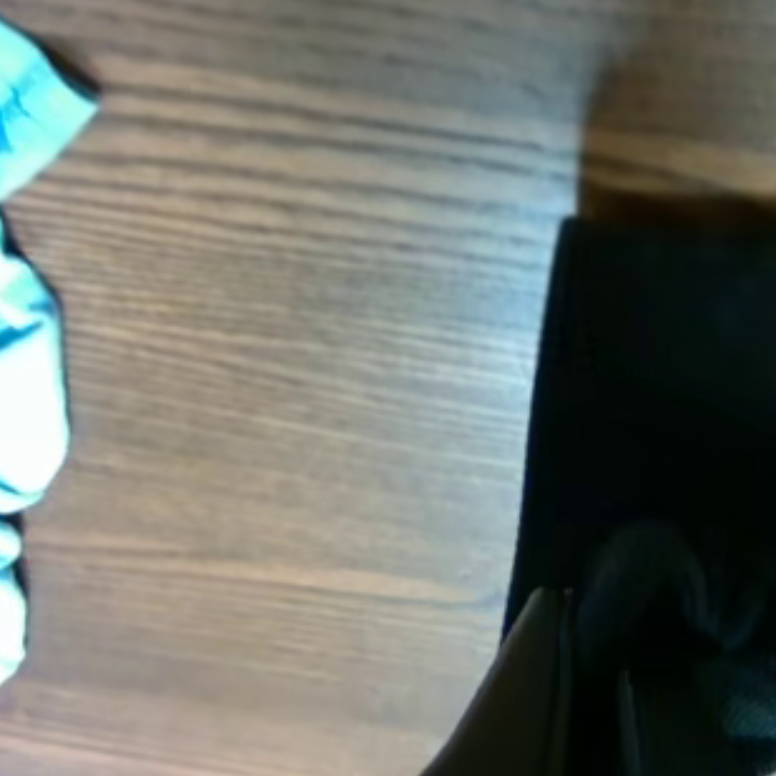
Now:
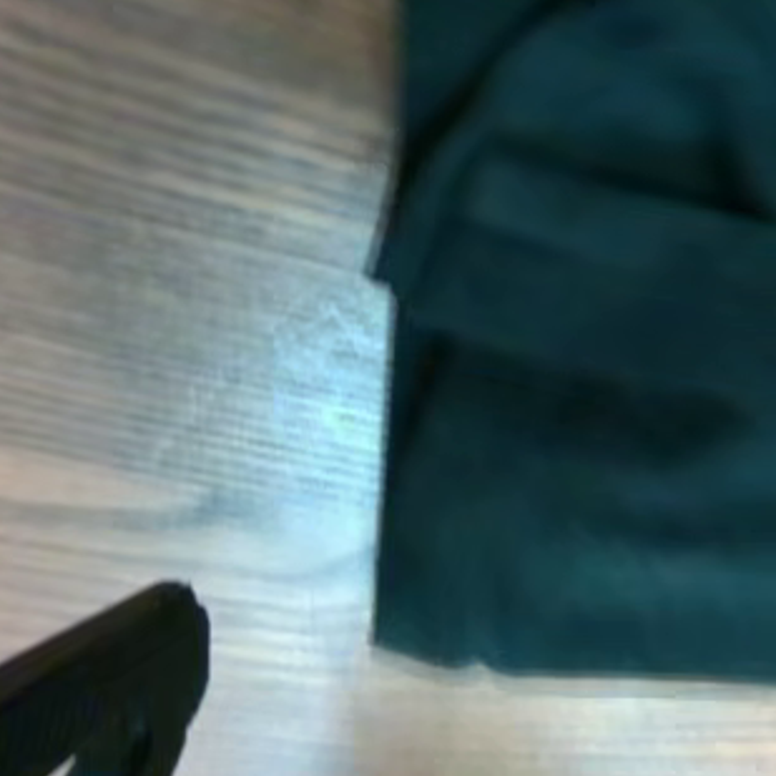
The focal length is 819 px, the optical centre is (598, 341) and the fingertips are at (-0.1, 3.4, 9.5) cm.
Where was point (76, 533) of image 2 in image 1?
[411, 608]
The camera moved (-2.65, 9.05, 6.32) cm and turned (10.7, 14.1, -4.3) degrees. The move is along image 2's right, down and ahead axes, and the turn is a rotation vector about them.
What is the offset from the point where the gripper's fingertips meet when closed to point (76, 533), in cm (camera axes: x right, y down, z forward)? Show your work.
Same point in image 1: (411, 608)
Lens distortion: small
Corrected for the turn = (411, 608) rotated by (-10.7, -14.1, 4.3) degrees = (122, 803)
Parallax in y = 803 - 533 = 270 px
Pixels from centre = 803 - 341 = 462 px
Depth = (focal length * move down - pixels from centre * move ahead) / parallax = (819 * 9.05 - 462 * 6.32) / 270 = (7411.95 - 2919.84) / 270 = 4492.11 / 270 = 16.6 cm
Right of the camera ≈ -10.7 cm
Down from the camera ≈ 4.0 cm
Offset = (right, down, depth) - fingertips = (-10.7, 4.0, 16.6) - (-0.1, 3.4, 9.5) = (-10.6, 0.6, 7.1) cm
Between the fingers? no
